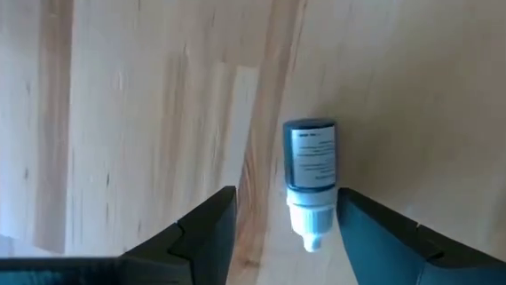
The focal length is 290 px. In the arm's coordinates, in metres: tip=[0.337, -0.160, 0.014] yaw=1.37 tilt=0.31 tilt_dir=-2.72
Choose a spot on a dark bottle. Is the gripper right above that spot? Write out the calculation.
Dark bottle: pixel (310, 163)
Where the gripper would land: (292, 202)
Offset right in the image ≈ 0.007 m
Offset up in the image ≈ 0.016 m
Image right, in the arm's axes = (cos(yaw), sin(yaw)) = (cos(1.37), sin(1.37)) = (0.199, 0.980)
Image up, in the arm's axes = (-sin(yaw), cos(yaw)) = (-0.980, 0.199)
Move = offset right × image right + offset up × image up = 0.007 × (0.199, 0.980) + 0.016 × (-0.980, 0.199) = (-0.014, 0.010) m
Goal = tip + move = (0.337, -0.160) + (-0.014, 0.010) = (0.323, -0.150) m
Distance to move = √((-0.014)² + 0.010²) = 0.017 m
Lined up (within 0.02 m)? 0.017 < 0.02, so yes
